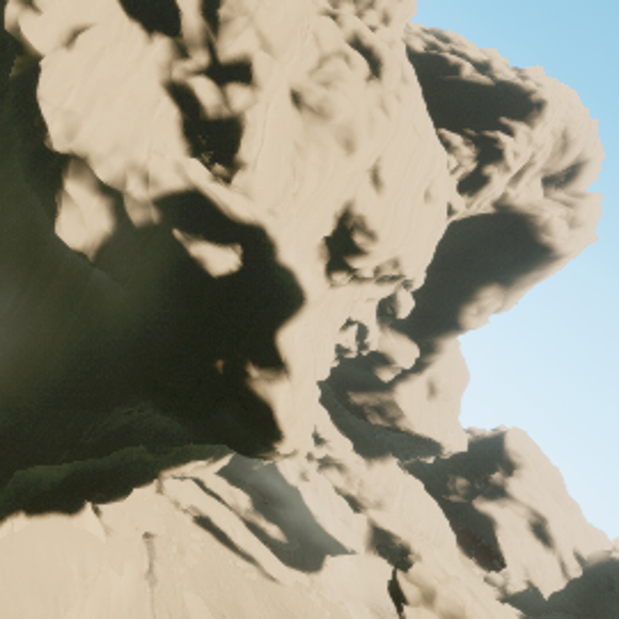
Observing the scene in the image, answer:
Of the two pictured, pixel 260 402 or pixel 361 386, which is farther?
pixel 361 386

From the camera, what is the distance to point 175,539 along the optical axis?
55.6m

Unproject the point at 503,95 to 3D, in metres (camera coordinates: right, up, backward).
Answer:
(16.38, 18.15, -58.15)

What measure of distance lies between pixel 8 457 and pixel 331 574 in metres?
42.1

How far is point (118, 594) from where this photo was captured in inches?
1898

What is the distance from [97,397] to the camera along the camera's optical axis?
29.3 meters

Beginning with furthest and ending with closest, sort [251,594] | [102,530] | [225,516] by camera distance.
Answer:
[225,516]
[251,594]
[102,530]

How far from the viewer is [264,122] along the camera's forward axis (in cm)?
3311

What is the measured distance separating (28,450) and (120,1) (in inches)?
763

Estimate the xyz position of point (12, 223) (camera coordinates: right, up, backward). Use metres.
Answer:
(-10.95, 3.54, -29.03)

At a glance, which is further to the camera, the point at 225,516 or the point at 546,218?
the point at 546,218

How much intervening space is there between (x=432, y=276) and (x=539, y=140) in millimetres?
16851

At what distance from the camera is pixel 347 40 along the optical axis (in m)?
41.5

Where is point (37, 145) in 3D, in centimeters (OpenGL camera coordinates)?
(-973, 620, -2745)

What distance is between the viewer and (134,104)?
30.3 meters

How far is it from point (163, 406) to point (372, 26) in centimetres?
2850

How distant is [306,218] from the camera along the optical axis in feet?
113

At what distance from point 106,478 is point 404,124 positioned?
26.3 metres

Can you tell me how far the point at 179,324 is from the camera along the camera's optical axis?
28.5 m

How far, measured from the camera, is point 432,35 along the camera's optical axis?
6019 centimetres

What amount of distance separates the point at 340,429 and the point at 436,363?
1247 centimetres

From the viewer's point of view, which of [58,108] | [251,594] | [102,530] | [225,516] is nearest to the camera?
[58,108]

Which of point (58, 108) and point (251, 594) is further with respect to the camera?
point (251, 594)
